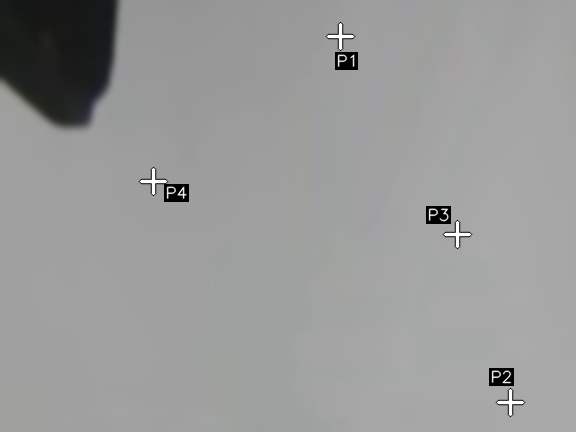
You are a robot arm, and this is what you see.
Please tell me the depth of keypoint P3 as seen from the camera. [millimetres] 403
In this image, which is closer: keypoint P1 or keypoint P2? keypoint P1
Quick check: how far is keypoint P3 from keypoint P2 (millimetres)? 89
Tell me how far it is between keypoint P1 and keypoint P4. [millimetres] 89
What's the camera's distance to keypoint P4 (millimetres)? 400
